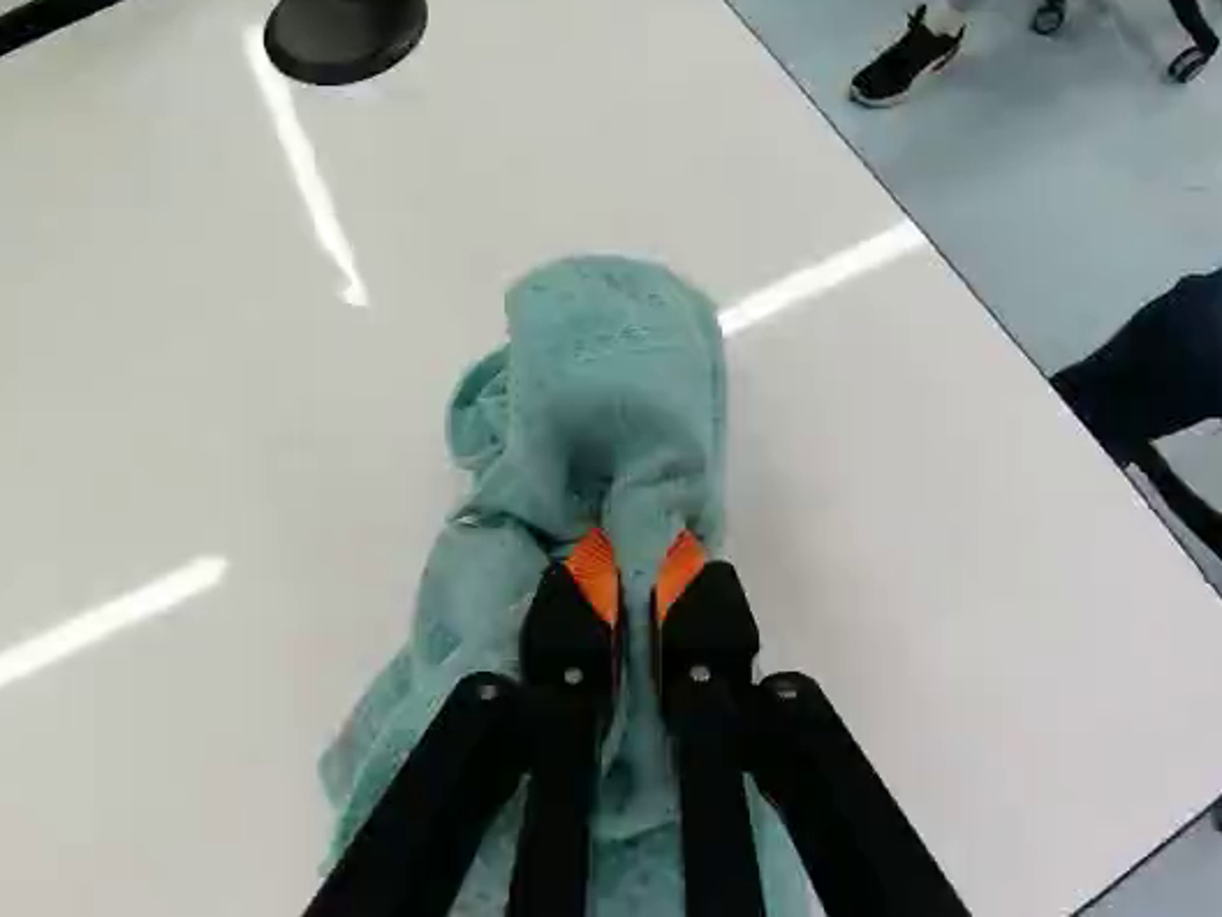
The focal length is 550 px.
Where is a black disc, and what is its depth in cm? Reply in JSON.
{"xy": [343, 26], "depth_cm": 29.6}
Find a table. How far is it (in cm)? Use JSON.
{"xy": [128, 387], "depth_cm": 23.6}
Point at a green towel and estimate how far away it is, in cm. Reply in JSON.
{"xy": [612, 357], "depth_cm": 15.1}
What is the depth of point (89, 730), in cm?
19.4
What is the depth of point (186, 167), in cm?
27.2
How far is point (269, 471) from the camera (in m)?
0.22
